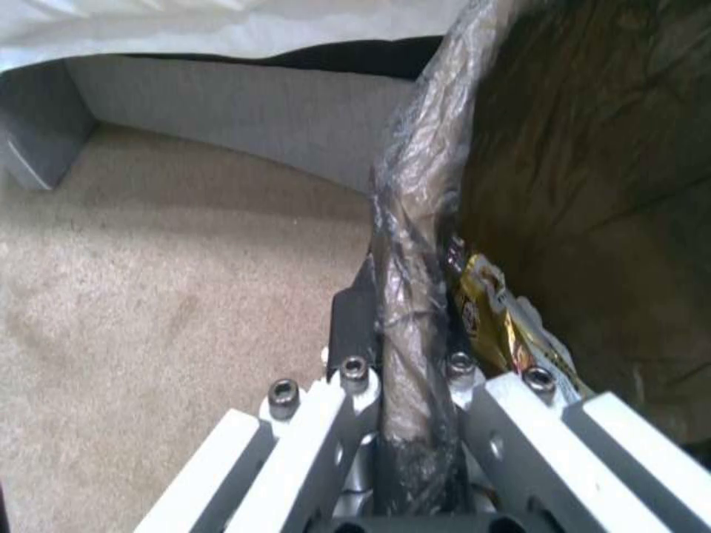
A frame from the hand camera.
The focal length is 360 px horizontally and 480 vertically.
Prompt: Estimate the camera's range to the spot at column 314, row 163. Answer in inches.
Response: ~24.7 in

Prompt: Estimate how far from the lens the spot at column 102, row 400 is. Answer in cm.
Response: ~46.7 cm

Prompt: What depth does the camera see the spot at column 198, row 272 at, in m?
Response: ~0.557 m

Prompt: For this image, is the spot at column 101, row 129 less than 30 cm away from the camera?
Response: no

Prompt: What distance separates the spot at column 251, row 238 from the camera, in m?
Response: ~0.588 m

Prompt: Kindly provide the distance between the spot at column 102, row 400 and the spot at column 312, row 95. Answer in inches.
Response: ~16.8 in

